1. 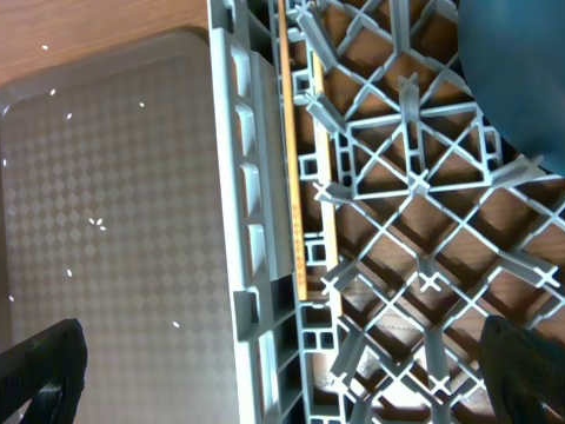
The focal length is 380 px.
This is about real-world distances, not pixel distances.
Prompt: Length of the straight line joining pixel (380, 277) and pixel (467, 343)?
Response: 3in

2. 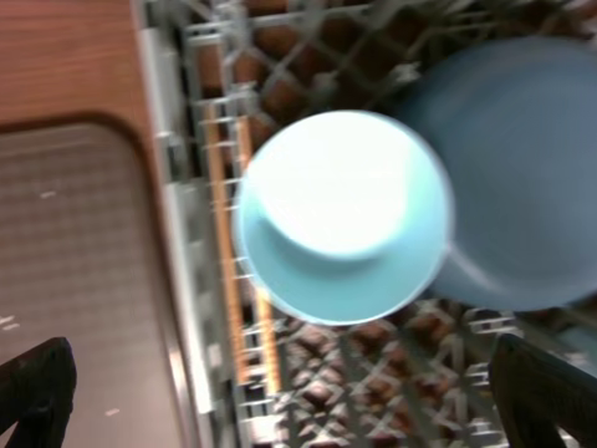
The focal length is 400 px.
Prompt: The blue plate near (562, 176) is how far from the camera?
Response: 10in

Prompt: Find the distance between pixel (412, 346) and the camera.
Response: 15in

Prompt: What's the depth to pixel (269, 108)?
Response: 13in

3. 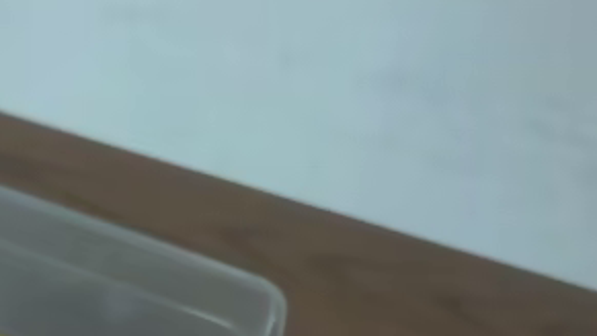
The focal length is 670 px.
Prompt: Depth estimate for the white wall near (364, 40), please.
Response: 24in

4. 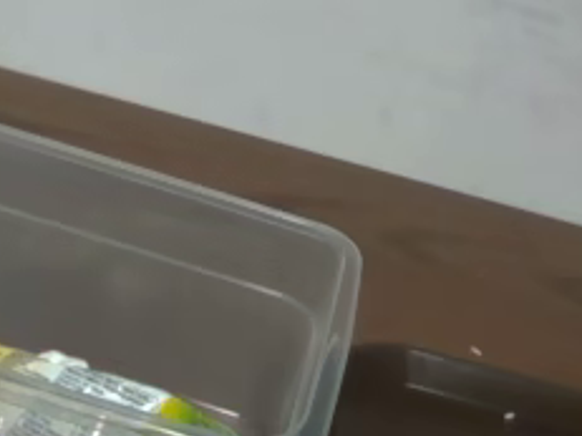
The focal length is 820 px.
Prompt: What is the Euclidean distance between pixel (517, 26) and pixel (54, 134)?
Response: 13in

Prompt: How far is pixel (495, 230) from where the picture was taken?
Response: 23in

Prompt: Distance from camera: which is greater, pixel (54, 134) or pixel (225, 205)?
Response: pixel (54, 134)

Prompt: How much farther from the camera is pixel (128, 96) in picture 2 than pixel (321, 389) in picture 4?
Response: 4in

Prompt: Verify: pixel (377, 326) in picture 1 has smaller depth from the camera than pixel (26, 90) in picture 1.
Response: yes

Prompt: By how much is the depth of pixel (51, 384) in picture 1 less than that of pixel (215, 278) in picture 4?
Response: 9in

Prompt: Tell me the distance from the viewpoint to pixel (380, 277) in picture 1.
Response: 11in

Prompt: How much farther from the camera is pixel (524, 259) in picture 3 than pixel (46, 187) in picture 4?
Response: 14in

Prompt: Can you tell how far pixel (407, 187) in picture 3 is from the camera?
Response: 26in

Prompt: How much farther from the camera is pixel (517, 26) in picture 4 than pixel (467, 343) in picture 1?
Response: 12in

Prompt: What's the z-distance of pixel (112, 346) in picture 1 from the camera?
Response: 15in

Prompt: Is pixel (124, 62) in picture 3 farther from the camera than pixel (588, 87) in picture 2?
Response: yes

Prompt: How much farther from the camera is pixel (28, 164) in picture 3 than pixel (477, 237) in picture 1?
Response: 12in

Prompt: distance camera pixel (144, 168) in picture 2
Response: 14in

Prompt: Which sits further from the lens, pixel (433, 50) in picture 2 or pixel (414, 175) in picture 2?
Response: pixel (433, 50) in picture 2

